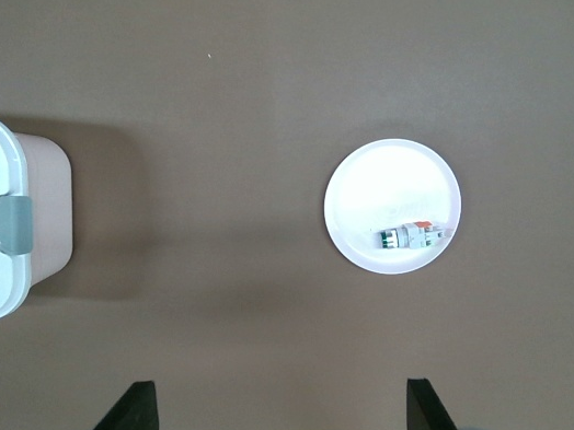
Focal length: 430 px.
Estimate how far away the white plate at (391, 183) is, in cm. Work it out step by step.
Real size ≈ 18.6 cm
Edge pixels: (324, 206), (460, 206)
Size in the image = 460 - 324 = 136 px
Distance from the camera = focal length × real size / size in the image = 430 × 18.6 / 136 = 58.8 cm
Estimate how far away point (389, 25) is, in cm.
55.1
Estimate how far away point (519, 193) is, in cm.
58.2
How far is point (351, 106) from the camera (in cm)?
57.1
